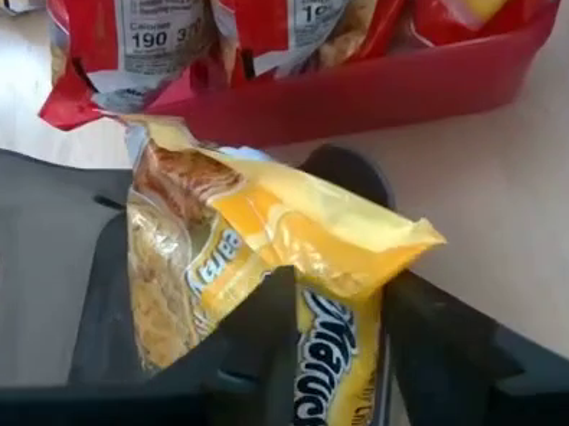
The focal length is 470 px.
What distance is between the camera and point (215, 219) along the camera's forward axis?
4.69 inches

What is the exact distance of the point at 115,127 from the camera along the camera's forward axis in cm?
29.0

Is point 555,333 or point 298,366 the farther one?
point 555,333

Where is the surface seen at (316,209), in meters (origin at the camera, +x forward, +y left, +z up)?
(0.109, -0.008, 0.001)

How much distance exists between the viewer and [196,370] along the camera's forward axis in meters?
0.062

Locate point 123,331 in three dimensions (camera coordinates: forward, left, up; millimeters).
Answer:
(248, 85, -63)

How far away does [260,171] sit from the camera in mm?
120

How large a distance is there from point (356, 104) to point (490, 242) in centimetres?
7.9

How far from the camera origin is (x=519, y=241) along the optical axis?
0.184 meters

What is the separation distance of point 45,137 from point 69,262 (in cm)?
9.3

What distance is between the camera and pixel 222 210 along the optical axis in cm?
11.7

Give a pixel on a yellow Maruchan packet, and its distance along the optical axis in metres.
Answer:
(264, 228), 0.111 metres

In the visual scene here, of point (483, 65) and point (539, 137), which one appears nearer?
point (483, 65)

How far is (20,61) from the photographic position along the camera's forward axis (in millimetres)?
346

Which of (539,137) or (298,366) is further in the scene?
(539,137)

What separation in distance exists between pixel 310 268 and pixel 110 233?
199 mm

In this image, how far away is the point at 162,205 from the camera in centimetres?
13.4

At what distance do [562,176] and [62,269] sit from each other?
0.266 metres
